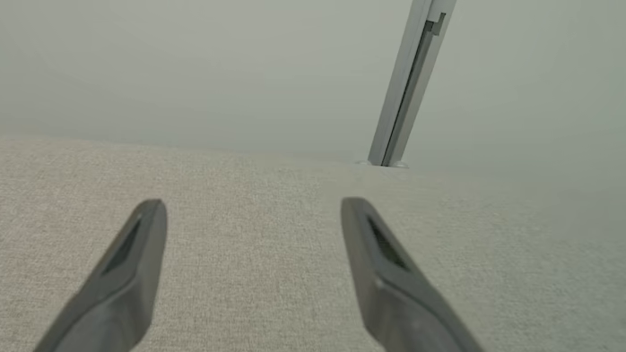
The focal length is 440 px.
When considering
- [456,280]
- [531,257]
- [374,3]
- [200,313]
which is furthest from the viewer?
[374,3]

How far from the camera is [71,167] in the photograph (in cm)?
37.2

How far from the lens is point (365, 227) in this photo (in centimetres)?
9.4

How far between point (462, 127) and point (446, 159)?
0.219 ft

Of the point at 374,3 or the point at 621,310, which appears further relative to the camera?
the point at 374,3

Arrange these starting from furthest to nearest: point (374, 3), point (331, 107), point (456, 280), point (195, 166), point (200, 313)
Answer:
point (331, 107) → point (374, 3) → point (195, 166) → point (456, 280) → point (200, 313)

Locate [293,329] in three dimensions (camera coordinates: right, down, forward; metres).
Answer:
(-0.011, 0.088, 0.250)

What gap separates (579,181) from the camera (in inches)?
35.42

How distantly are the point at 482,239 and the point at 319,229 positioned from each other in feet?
0.454

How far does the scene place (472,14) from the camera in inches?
28.50

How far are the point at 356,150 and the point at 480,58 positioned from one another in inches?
9.94

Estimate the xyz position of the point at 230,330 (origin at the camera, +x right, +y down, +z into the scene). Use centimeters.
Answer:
(-4.6, 8.6, 24.0)

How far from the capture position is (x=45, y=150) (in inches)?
15.69

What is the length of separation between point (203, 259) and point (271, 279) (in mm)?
47

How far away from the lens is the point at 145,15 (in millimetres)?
640

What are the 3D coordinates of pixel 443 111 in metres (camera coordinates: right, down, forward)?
(0.227, -0.113, 0.800)

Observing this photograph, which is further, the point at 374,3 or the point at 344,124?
the point at 344,124

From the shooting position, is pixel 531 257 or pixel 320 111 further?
pixel 320 111

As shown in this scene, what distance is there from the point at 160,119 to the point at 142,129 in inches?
1.44

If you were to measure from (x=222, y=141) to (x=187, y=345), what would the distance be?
55.9 centimetres

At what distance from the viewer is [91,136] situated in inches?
28.01

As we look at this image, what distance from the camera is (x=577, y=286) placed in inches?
13.48

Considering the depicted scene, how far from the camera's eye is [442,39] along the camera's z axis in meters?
0.738
